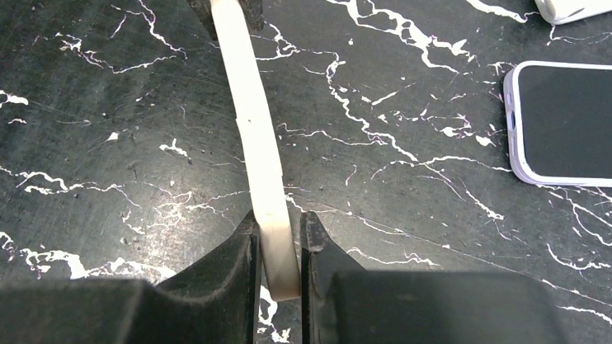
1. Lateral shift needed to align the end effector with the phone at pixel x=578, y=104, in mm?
right by 178 mm
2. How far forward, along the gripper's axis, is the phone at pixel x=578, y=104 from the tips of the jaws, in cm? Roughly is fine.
9 cm
